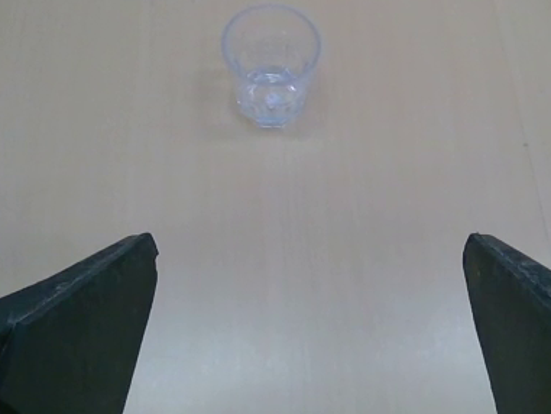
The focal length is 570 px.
The distance from the surface at 197,395 to the surface at 235,133 is 18 cm.
The surface at 235,133 is at a depth of 42 cm.
The 3D distance between the surface at 444,233 and the surface at 155,197 comes to 20 cm.
By my estimate, the surface at 278,281 is 38 cm from the camera.
The surface at 180,362 appears at a camera distance of 36 cm.
From where the picture was taken, the surface at 444,233 is about 39 cm away.
The surface at 55,391 lies at roughly 10 cm from the camera.
The direct distance between the surface at 278,281 and the surface at 180,362 works out to 8 cm.
